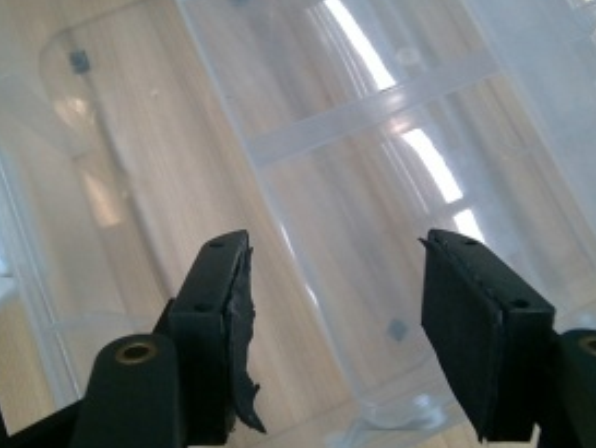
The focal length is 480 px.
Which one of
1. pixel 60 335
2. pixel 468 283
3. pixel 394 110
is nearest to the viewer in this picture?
pixel 468 283

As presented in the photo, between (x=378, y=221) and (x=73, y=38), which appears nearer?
(x=378, y=221)

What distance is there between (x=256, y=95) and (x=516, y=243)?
19.6 cm

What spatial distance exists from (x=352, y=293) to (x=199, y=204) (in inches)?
4.41

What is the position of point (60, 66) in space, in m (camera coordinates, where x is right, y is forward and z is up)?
(-0.163, 0.326, 0.108)

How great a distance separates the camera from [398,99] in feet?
1.061

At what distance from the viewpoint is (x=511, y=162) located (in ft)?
1.034

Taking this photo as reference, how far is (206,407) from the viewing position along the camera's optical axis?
7.5cm

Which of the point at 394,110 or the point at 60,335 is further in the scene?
the point at 394,110

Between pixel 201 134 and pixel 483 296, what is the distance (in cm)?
26.6

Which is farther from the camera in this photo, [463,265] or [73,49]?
[73,49]

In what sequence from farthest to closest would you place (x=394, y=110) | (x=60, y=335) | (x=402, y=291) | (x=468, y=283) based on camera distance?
(x=394, y=110), (x=402, y=291), (x=60, y=335), (x=468, y=283)

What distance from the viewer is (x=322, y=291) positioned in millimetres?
293

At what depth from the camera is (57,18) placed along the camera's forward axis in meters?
0.335

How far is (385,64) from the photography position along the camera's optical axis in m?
0.329

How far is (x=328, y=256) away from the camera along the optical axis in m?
0.298

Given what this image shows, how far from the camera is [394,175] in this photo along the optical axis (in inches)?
12.25

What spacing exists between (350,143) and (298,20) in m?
0.098

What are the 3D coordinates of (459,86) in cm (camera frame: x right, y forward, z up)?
(11.1, 32.7, 9.4)

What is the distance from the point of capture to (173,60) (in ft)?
1.074

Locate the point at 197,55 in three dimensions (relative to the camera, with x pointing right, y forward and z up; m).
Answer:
(-0.069, 0.329, 0.116)

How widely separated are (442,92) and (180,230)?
0.198 metres

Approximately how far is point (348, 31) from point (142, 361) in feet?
1.033
